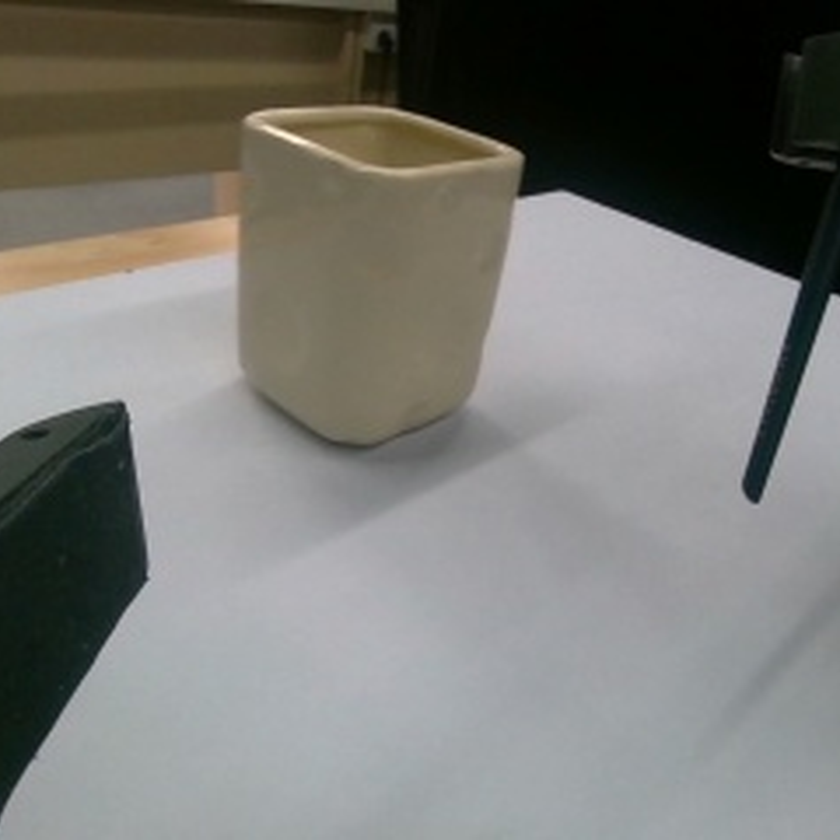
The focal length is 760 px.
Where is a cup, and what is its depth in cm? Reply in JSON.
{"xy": [379, 187], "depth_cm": 23.3}
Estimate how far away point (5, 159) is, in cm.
140.7
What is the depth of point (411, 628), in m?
0.225
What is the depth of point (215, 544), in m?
0.240
